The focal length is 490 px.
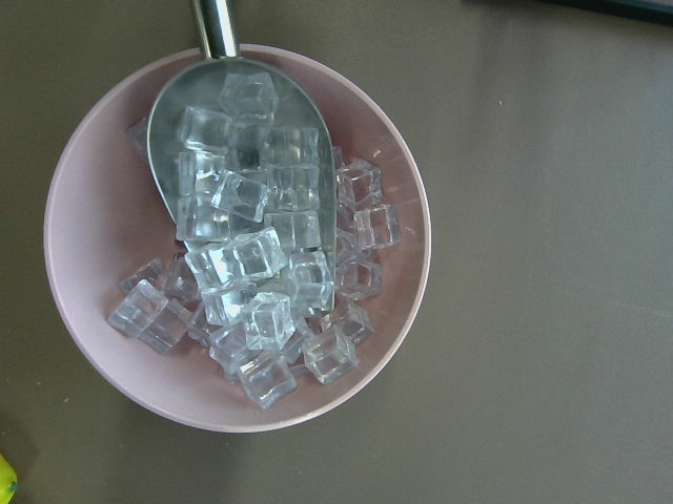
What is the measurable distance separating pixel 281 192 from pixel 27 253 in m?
0.220

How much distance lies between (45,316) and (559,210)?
14.89 inches

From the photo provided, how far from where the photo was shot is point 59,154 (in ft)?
1.148

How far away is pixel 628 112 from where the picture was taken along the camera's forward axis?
1.114 feet

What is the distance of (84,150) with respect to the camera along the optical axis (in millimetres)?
259

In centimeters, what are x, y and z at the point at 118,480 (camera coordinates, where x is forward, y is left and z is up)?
(35.8, 16.2, -17.0)

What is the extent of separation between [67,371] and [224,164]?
8.48 inches

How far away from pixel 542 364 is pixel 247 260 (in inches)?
8.95

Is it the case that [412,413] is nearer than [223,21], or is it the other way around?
[223,21]

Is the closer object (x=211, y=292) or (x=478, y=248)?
(x=211, y=292)

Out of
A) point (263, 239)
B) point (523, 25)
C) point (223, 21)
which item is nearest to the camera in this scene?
point (223, 21)

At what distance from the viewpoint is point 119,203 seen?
11.75 inches

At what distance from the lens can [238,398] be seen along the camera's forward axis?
0.930 feet

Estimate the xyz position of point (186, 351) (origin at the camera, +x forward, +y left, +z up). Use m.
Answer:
(0.309, 0.096, -0.064)

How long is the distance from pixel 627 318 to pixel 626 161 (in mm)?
112

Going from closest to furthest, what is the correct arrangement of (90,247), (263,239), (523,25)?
(263,239) < (90,247) < (523,25)

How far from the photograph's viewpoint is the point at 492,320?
347 millimetres

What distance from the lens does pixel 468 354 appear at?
0.349 meters

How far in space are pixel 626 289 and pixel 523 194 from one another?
10.0 cm

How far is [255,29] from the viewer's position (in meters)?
0.343

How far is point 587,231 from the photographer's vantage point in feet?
1.127

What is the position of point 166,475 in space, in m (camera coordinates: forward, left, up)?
(0.357, 0.126, -0.166)

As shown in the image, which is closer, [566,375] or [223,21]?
[223,21]
